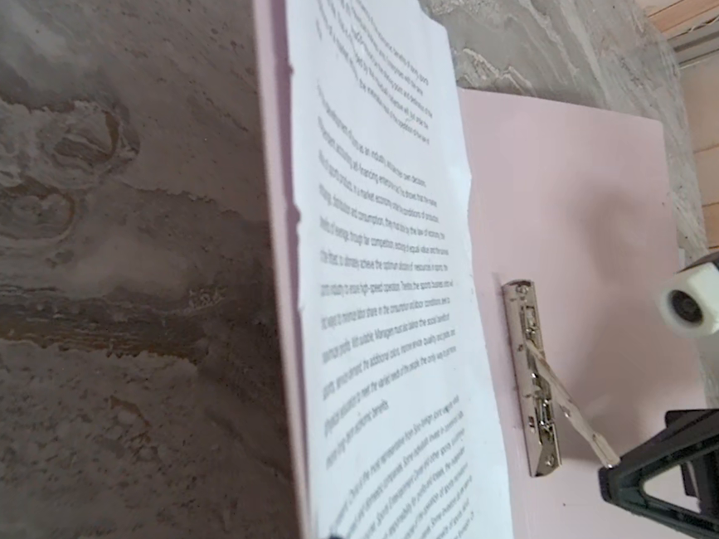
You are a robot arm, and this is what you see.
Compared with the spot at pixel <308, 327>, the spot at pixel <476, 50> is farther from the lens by 0.236 meters.
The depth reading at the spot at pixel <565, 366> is 0.358 meters.
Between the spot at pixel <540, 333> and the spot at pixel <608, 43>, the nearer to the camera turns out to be the spot at pixel <540, 333>.
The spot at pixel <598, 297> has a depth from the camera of 0.412 meters.
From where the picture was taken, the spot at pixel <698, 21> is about 0.782 meters away.
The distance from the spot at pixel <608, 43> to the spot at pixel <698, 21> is 0.341 meters.
